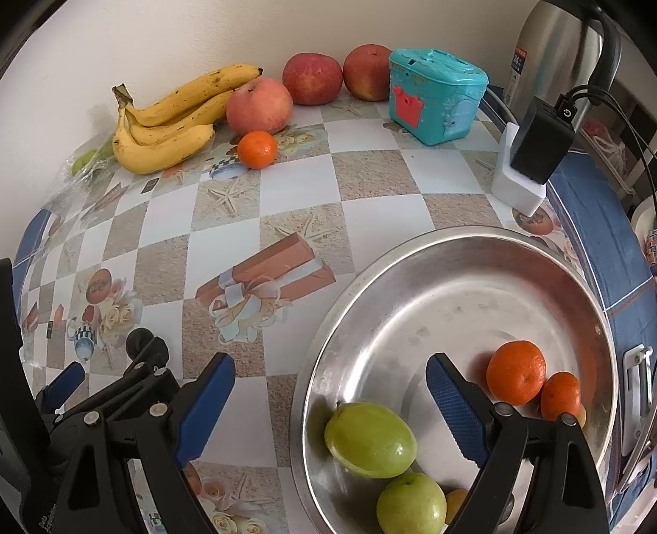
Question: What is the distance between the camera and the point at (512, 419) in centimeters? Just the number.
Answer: 5.8

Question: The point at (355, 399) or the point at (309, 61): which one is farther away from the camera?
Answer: point at (309, 61)

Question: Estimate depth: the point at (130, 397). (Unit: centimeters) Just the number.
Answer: 9.0

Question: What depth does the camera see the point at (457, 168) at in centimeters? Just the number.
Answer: 21.3

